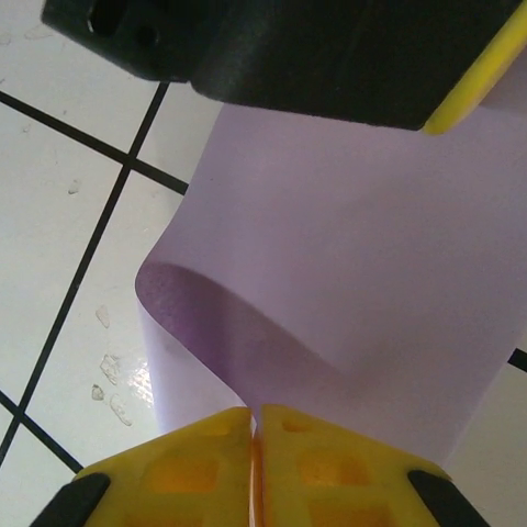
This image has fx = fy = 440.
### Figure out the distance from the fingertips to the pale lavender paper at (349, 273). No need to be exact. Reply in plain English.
Measured at the fingertips, my distance to the pale lavender paper at (349, 273) is 5 centimetres.

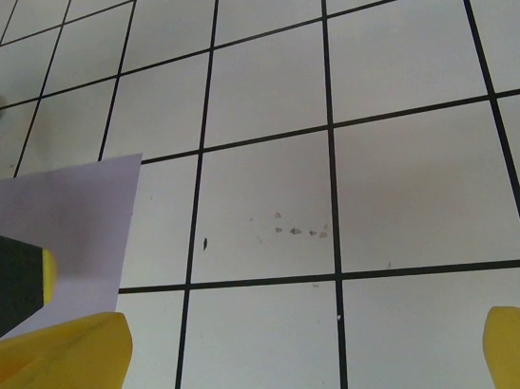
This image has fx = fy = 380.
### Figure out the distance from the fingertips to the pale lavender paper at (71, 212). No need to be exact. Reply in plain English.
Measured at the fingertips, my distance to the pale lavender paper at (71, 212) is 28 centimetres.

